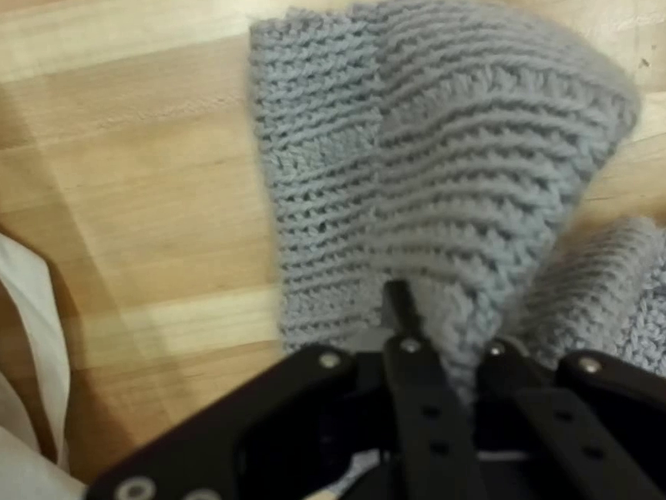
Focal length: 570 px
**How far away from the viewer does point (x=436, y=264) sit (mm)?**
148 millimeters

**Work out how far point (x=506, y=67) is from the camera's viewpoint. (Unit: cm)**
15.8 centimeters

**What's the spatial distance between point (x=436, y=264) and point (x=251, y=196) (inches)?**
4.8 inches

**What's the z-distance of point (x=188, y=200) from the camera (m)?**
0.249 meters

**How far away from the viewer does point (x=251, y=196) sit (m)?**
0.249 meters

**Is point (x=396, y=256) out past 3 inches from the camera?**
yes

